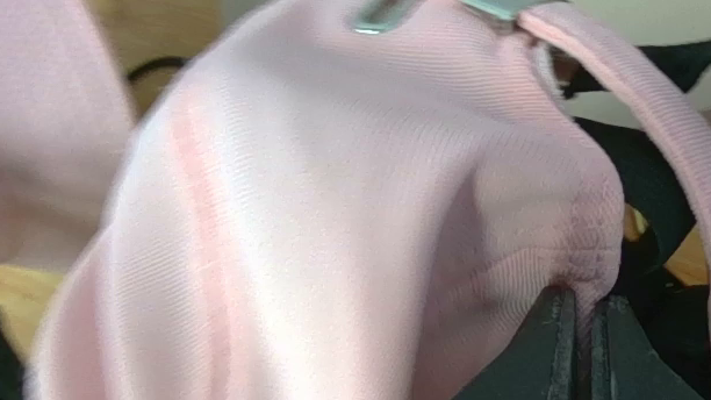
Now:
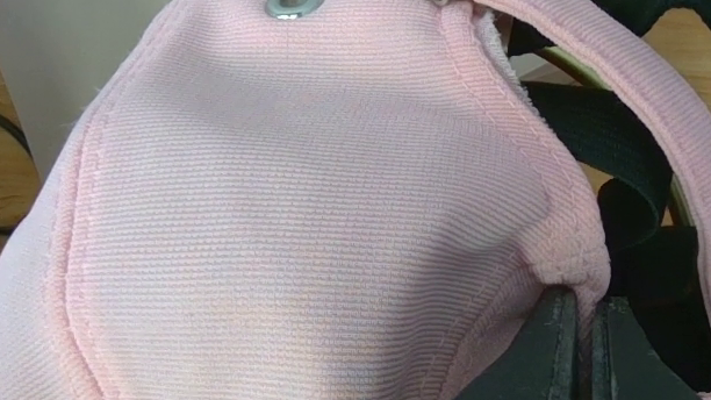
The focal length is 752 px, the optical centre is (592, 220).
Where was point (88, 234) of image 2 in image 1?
[180, 134]
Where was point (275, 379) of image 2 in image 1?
[282, 281]
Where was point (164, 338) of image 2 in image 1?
[210, 230]
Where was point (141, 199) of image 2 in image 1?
[225, 113]
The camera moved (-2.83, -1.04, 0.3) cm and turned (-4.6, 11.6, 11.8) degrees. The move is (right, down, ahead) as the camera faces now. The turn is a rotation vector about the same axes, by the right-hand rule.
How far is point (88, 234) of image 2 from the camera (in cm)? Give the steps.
In image 1: (180, 134)
Lens distortion: small
With the camera's turn undone = (180, 134) rotated by (4.6, -11.6, -11.8) degrees = (-68, 172)
Shift in x = -68 - 88 = -156 px
Pixels from centre = -68 - 592 = -660 px
Depth = (focal length * move right - pixels from centre * move ahead) / shift = (752 * (-2.83) - (-660) * 0.3) / (-156) = (-2128.16 - (-198)) / (-156) = -1930.16 / (-156) = 12.4 cm
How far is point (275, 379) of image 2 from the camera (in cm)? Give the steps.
In image 1: (282, 281)
Lens distortion: small
With the camera's turn undone = (282, 281) rotated by (4.6, -11.6, -11.8) degrees = (105, 309)
Shift in x = 105 - 275 = -170 px
Pixels from centre = 105 - 592 = -487 px
Depth = (focal length * move right - pixels from centre * move ahead) / shift = (752 * (-2.83) - (-487) * 0.3) / (-170) = (-2128.16 - (-146.1)) / (-170) = -1982.06 / (-170) = 11.7 cm
